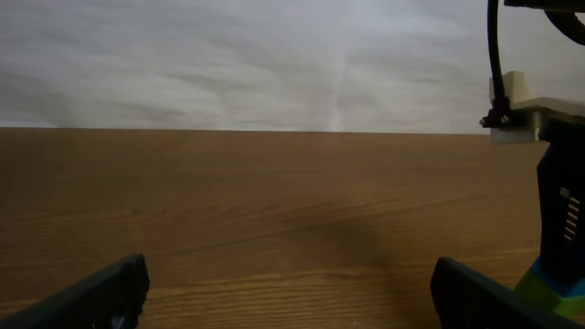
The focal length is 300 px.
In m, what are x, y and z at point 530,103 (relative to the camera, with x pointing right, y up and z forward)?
(0.176, 0.044, 0.210)

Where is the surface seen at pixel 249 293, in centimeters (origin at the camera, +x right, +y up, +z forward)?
(-3.6, -12.9, 29.5)

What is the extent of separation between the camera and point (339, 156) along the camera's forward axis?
58.0cm

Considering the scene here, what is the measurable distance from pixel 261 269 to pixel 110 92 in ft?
1.506

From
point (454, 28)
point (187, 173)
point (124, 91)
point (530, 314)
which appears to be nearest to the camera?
point (530, 314)

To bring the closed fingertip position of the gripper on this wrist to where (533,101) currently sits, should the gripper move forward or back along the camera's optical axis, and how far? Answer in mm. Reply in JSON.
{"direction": "forward", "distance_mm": 113}

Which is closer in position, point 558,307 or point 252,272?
point 558,307

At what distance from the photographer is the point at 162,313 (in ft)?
0.884

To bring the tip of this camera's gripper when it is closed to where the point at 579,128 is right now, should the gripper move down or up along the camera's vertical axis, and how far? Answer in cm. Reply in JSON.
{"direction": "up", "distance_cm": 5.8}

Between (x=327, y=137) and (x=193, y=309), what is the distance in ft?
1.523

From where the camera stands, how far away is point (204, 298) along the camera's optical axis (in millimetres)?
286

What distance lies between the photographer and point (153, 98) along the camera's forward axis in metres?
0.577

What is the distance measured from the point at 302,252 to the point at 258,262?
0.054 m

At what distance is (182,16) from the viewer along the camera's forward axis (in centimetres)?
51.7

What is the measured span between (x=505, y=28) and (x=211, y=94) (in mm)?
643

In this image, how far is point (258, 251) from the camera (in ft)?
1.134

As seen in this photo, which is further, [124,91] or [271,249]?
[124,91]

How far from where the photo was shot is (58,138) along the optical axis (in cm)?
53.3

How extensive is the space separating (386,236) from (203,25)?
46.6cm

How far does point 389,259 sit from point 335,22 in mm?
444

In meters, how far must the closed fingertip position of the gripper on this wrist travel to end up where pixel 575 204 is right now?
0.207

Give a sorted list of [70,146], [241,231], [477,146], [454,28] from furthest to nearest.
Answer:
[477,146], [454,28], [70,146], [241,231]

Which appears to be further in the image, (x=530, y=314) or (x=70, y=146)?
(x=70, y=146)

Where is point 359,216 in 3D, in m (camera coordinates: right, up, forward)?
(0.105, -0.073, 0.423)

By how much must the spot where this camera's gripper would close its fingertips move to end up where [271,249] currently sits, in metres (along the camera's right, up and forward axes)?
(-0.017, -0.065, 0.254)

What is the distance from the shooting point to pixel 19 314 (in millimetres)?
62

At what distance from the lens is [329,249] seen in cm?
36.0
